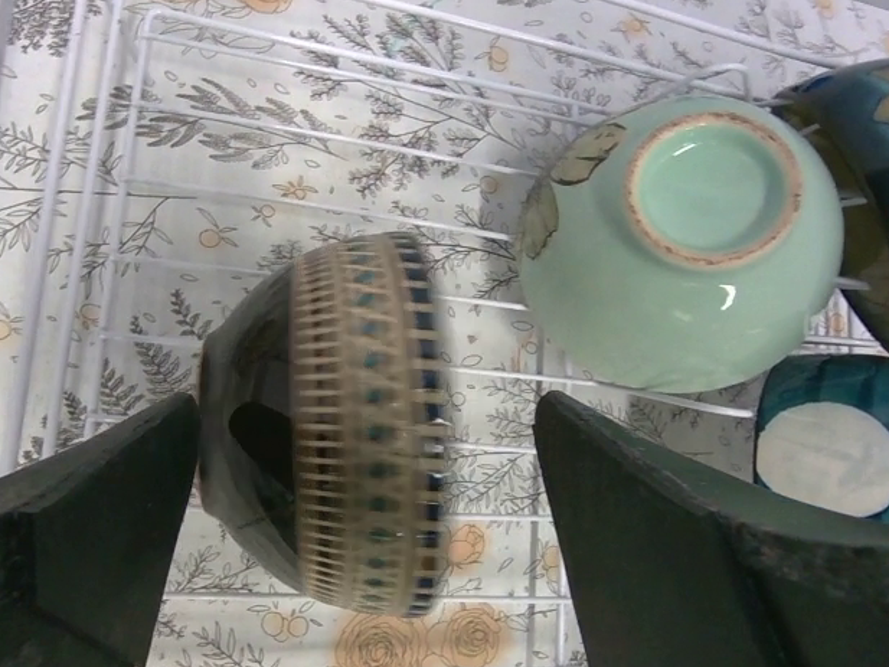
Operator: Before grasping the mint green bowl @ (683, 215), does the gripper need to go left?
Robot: no
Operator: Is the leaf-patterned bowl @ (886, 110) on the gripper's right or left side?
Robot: right
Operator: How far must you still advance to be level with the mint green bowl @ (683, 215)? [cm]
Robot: around 7.3 centimetres
